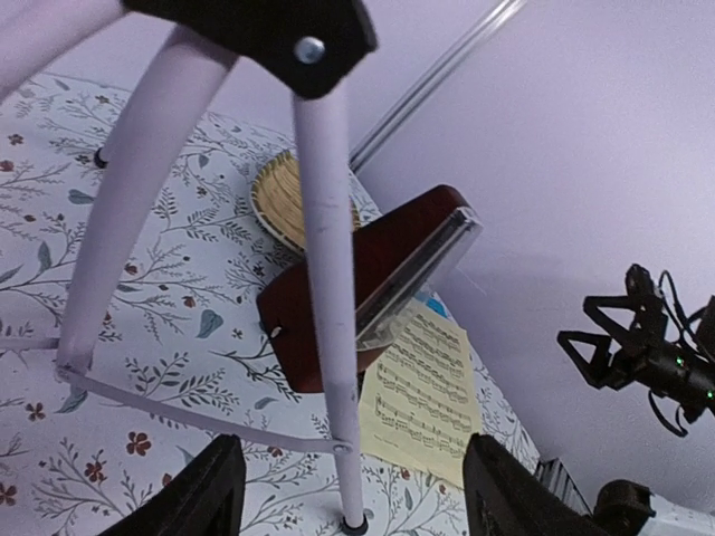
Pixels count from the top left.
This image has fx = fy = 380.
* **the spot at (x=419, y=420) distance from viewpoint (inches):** 15.4
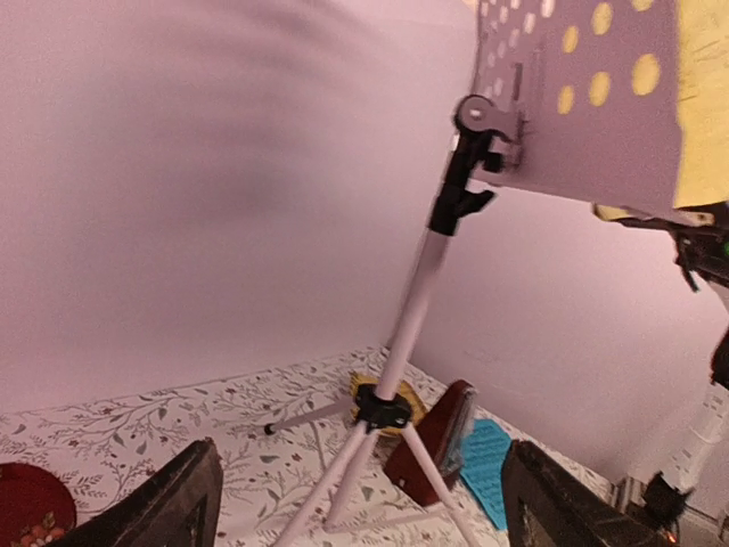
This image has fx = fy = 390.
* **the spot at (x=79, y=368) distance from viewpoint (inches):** 18.6
